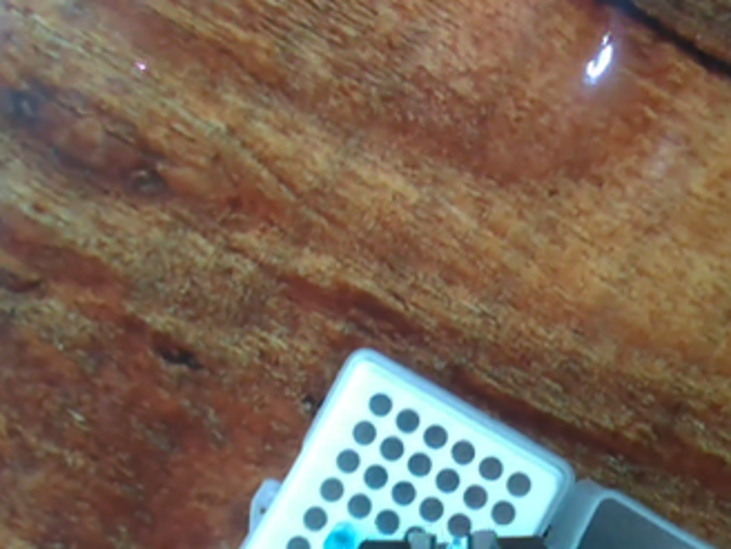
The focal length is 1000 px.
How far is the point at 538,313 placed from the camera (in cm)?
38.9

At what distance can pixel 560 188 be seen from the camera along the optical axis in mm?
393

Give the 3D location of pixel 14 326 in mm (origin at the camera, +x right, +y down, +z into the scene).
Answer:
(-134, 20, 404)

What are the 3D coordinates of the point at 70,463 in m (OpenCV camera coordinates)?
(-0.111, 0.072, 0.398)

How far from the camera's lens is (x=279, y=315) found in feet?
1.303

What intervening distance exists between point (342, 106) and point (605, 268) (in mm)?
123

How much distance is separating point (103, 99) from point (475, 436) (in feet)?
0.662

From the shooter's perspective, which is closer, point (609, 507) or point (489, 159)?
point (609, 507)

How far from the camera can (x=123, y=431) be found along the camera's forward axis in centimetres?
39.7

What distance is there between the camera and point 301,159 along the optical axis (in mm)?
403

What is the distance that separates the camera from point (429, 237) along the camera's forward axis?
0.395m

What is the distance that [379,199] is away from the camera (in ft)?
1.308

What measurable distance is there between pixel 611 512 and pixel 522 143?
5.78 inches

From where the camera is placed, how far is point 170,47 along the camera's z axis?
411 millimetres

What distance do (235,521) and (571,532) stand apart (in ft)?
0.429

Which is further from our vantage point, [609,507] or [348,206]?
[348,206]

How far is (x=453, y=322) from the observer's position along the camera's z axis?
0.391m

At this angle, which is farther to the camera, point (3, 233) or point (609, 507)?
point (3, 233)

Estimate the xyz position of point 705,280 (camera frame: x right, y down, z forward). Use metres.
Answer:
(0.133, 0.002, 0.384)

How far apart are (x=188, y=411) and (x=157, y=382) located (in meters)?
0.016

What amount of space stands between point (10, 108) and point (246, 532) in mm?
189
